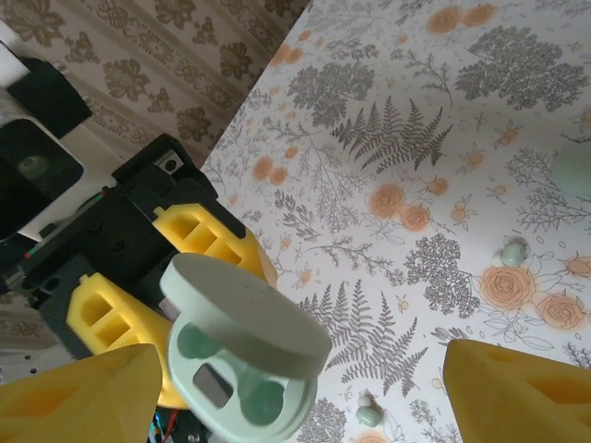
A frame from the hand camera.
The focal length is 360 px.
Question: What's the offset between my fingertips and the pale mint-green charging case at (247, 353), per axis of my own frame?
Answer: Looks like 0.6 inches to the left, 0.1 inches up and 0.1 inches back.

